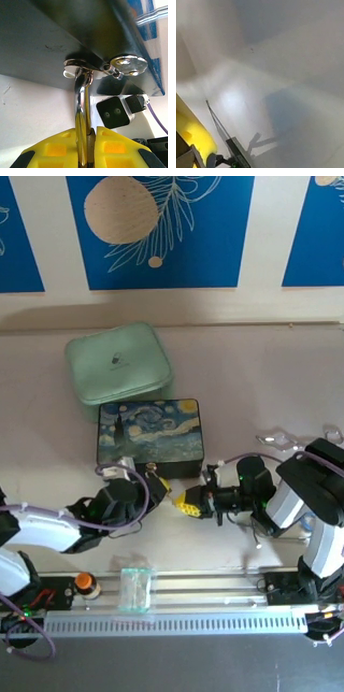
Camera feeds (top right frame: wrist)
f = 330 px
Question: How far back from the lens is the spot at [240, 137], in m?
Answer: Close to 0.385 metres.

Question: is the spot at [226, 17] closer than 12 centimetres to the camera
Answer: No.

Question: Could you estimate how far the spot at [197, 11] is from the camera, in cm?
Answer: Depth: 31.1 centimetres.

